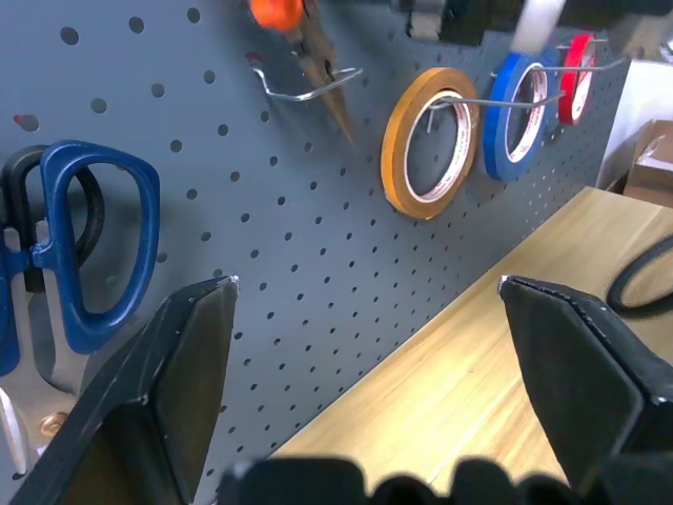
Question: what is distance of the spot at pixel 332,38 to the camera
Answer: About 21.4 centimeters

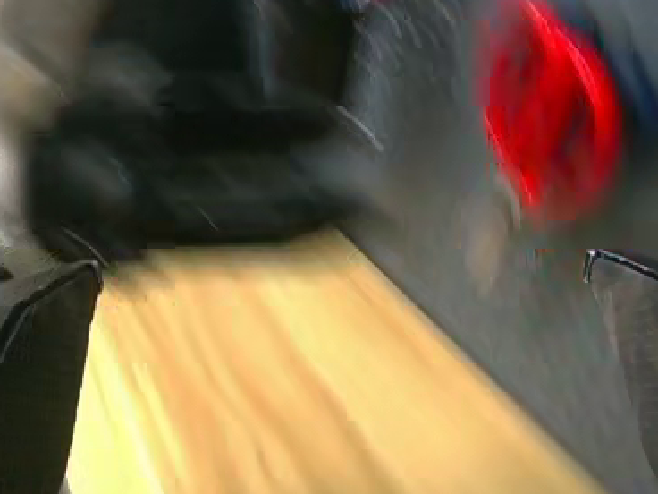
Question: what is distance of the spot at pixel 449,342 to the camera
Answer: About 51.1 centimeters

